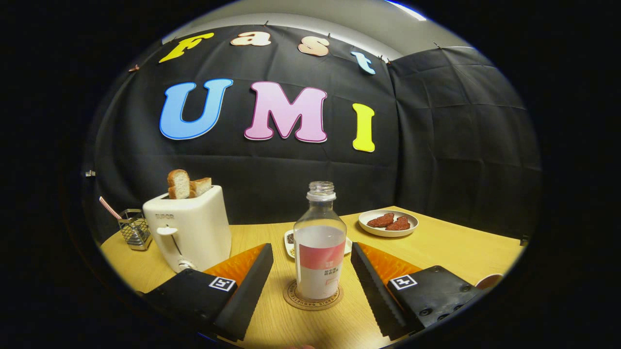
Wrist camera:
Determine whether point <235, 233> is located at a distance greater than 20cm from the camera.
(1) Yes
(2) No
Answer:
(1) Yes
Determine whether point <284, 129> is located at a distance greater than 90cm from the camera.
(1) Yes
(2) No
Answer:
(2) No
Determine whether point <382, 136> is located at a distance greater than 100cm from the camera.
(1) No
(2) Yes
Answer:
(1) No
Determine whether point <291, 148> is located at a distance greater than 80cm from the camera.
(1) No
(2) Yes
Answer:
(1) No
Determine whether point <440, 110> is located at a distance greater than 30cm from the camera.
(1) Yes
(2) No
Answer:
(1) Yes
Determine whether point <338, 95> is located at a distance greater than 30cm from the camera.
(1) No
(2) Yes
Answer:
(2) Yes
